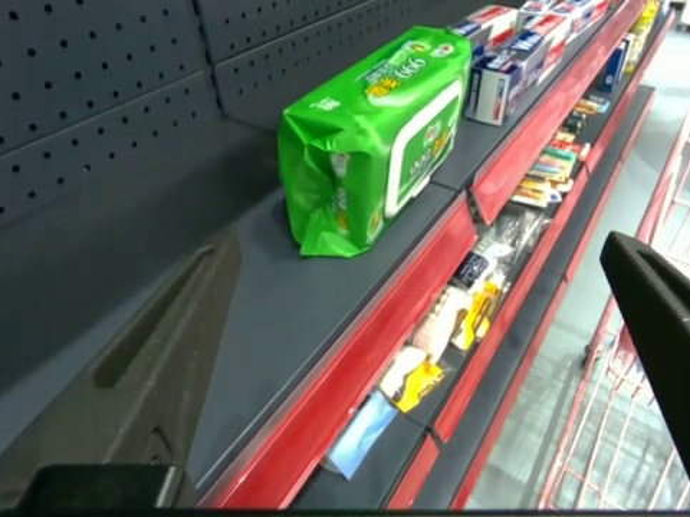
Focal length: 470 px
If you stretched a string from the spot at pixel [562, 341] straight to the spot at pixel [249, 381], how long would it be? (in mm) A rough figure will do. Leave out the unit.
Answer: 1360
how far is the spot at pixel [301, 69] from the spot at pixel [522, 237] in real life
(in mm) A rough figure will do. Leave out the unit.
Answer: 555
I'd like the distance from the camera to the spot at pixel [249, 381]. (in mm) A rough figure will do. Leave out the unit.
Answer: 288
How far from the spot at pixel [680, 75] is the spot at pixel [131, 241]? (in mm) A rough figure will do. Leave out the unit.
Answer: 3322
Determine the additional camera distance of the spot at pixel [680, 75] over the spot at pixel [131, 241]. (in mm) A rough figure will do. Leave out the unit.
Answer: 2259
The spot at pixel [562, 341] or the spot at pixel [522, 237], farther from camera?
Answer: spot at pixel [562, 341]
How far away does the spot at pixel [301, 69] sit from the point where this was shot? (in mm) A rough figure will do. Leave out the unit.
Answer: 684
